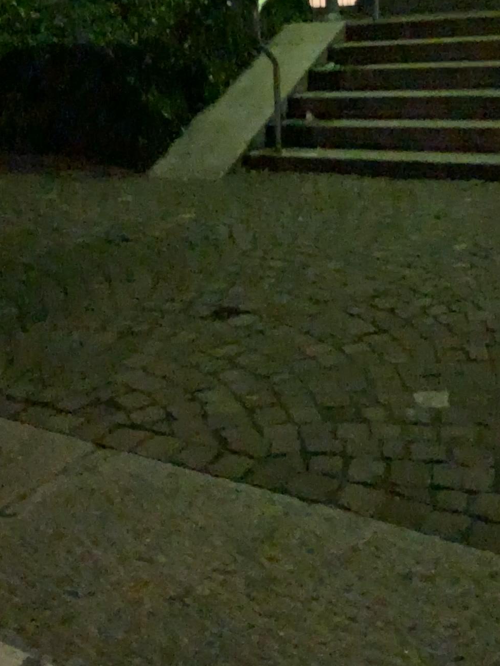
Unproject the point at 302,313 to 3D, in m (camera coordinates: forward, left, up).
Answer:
(2.74, -0.18, 0.07)

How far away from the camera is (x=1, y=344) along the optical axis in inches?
105

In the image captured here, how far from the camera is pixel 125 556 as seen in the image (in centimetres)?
154

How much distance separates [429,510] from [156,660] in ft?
2.08

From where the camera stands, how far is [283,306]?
2.82 m

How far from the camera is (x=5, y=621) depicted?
1398mm

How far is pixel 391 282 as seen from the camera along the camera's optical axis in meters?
2.97

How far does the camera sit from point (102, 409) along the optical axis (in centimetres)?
215

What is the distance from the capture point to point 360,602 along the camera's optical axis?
1.37 meters

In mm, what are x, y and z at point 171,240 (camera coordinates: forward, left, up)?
(3752, 357, 424)

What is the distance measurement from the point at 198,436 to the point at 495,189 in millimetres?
2994

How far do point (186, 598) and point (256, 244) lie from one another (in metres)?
2.34

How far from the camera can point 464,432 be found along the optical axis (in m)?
1.93

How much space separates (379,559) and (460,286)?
160 cm

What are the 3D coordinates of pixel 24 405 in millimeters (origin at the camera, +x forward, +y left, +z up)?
(2208, 598, -194)

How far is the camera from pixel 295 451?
1.87 m

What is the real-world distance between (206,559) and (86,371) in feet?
3.36
